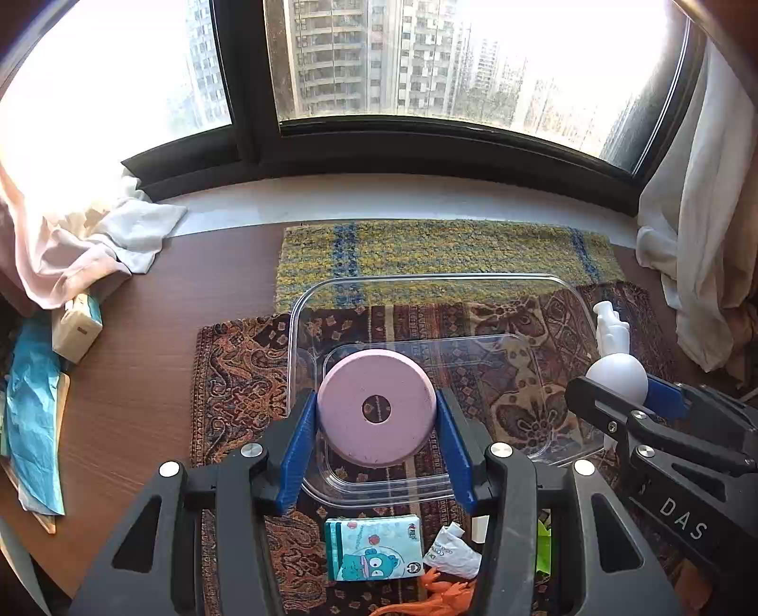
(1) Planning a pinch grasp on the pink disc: how wide is it?
(A) 21 mm
(B) 43 mm
Solution: (B)
(2) From the camera's point of view, which is nearer: the patterned cloth at (240, 360) or the pink disc?
(A) the patterned cloth
(B) the pink disc
Solution: (B)
